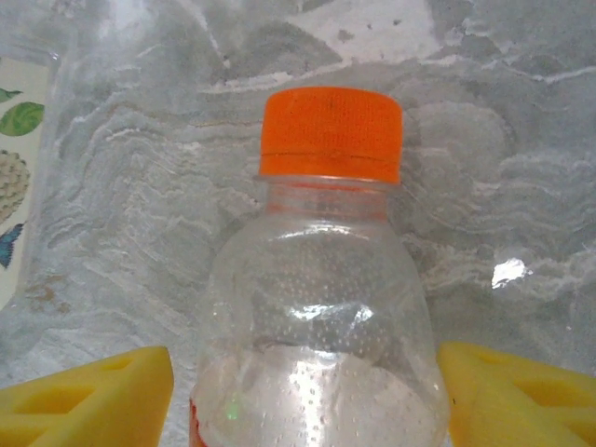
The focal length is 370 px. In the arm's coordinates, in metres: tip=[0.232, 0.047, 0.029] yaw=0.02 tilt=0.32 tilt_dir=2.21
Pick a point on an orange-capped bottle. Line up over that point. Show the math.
Orange-capped bottle: pixel (318, 353)
Where the gripper would land: (303, 361)
Offset right in the picture ≈ 0.005 m
Offset up in the picture ≈ 0.010 m
Picture right, in the arm's axes = (cos(yaw), sin(yaw)) = (cos(0.02), sin(0.02)) = (1.000, 0.020)
Picture up, in the arm's axes = (-sin(yaw), cos(yaw)) = (-0.020, 1.000)
Move = offset right × picture right + offset up × picture up = 0.005 × (1.000, 0.020) + 0.010 × (-0.020, 1.000) = (0.005, 0.010) m
Target = tip + move = (0.232, 0.047) + (0.005, 0.010) = (0.237, 0.057) m
Length of the move = √(0.005² + 0.010²) = 0.011 m
Lined up already (within 0.02 m)? 0.011 < 0.02, so yes
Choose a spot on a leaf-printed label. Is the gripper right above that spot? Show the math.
Leaf-printed label: pixel (20, 121)
Where the gripper would land: (303, 361)
Offset right in the picture ≈ -0.092 m
Offset up in the picture ≈ 0.064 m
Picture right, in the arm's axes = (cos(yaw), sin(yaw)) = (cos(0.02), sin(0.02)) = (1.000, 0.020)
Picture up, in the arm's axes = (-sin(yaw), cos(yaw)) = (-0.020, 1.000)
Move = offset right × picture right + offset up × picture up = -0.092 × (1.000, 0.020) + 0.064 × (-0.020, 1.000) = (-0.093, 0.062) m
Target = tip + move = (0.232, 0.047) + (-0.093, 0.062) = (0.139, 0.109) m
Length of the move = √((-0.093)² + 0.062²) = 0.112 m
Lined up (within 0.02 m)? 0.112 ≥ 0.02, so no
